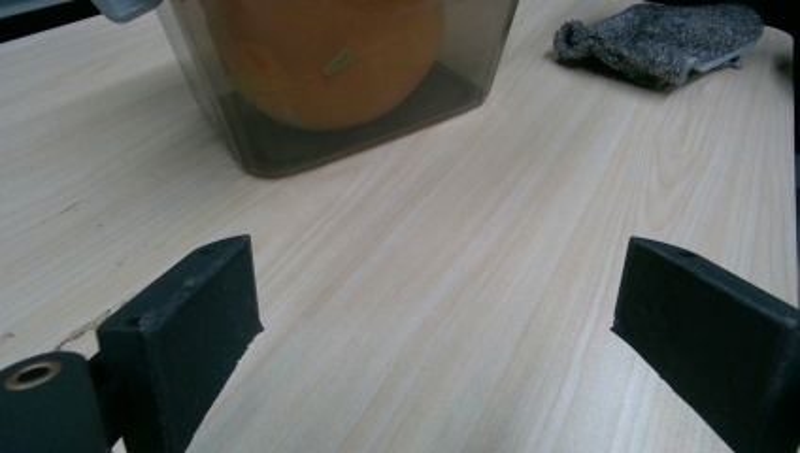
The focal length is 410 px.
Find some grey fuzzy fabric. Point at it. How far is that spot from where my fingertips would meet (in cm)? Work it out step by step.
Where the fingertips would meet: at (437, 250), depth ≈ 11.2 cm
Grey fuzzy fabric: at (659, 42), depth ≈ 33.1 cm
Forward = object depth - fingertip depth = 33.1 - 11.2 = 21.9 cm
Right of the fingertips ≈ 20.3 cm
Down from the fingertips ≈ -15.7 cm
Straight-line distance = √(forward² + right² + down²) = √(21.9² + 20.3² + (-15.7)²) = 33.7 cm
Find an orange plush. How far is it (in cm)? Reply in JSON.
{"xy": [329, 59], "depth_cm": 21.1}
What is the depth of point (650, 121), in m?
0.303
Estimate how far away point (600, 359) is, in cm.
17.3
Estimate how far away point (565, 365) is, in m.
0.171
